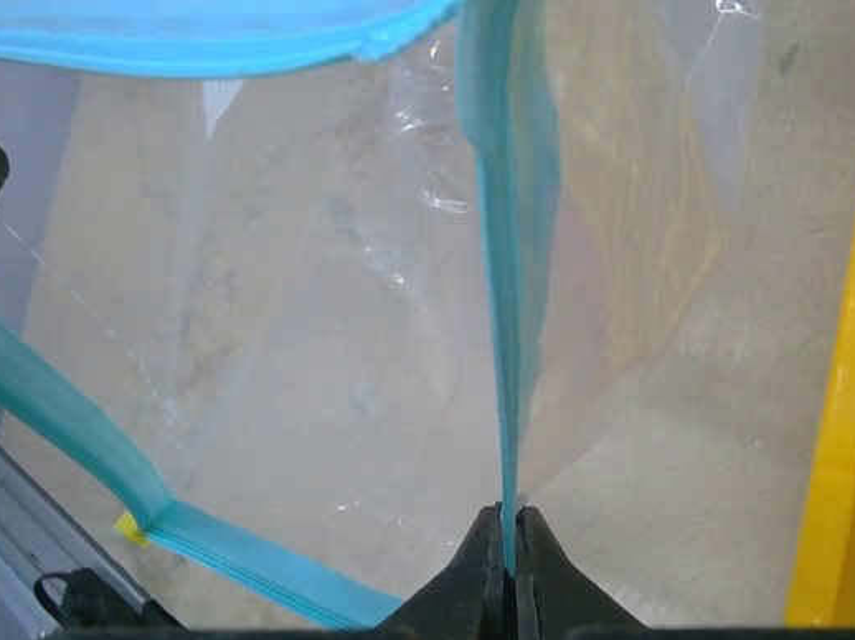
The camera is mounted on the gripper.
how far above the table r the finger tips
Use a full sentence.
The fingertips are 13.5 centimeters off the table.
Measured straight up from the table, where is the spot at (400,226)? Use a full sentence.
Measured up from the table, the spot at (400,226) is at 0.0 centimeters.
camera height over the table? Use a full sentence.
The lens's height over the table is 26.2 centimeters.
